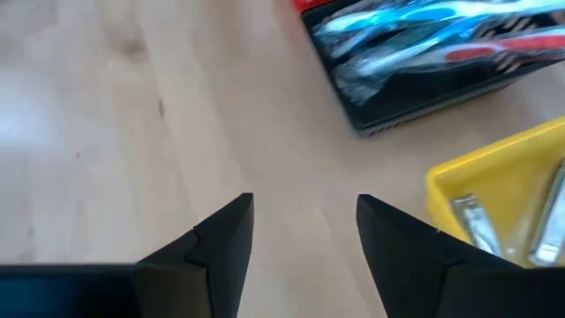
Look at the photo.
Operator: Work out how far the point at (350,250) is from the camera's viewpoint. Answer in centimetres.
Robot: roughly 20.7 centimetres
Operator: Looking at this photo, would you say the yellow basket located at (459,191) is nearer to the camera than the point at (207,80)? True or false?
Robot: true
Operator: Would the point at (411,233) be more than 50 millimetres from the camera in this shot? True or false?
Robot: true
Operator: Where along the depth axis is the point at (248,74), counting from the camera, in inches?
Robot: roughly 10.8 inches
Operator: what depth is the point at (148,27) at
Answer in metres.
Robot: roughly 0.317 metres
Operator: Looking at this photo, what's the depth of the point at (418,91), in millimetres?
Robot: roughly 238 millimetres
